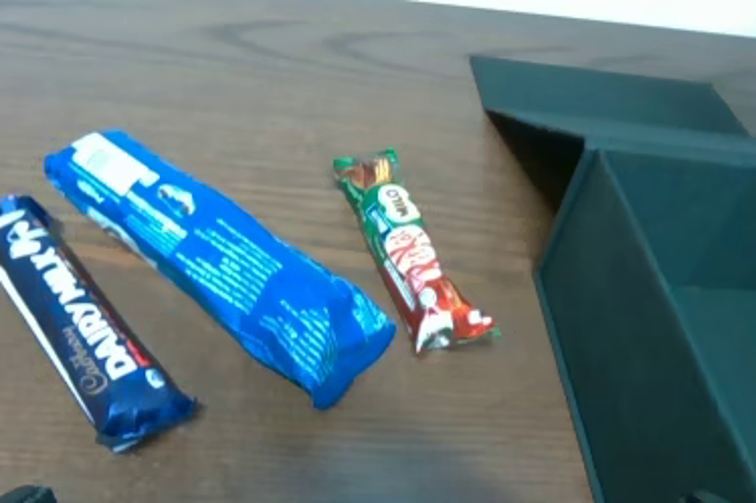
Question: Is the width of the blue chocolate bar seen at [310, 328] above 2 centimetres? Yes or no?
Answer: Yes

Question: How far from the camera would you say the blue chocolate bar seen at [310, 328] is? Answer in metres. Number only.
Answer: 0.256

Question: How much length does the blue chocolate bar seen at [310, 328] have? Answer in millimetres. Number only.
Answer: 166

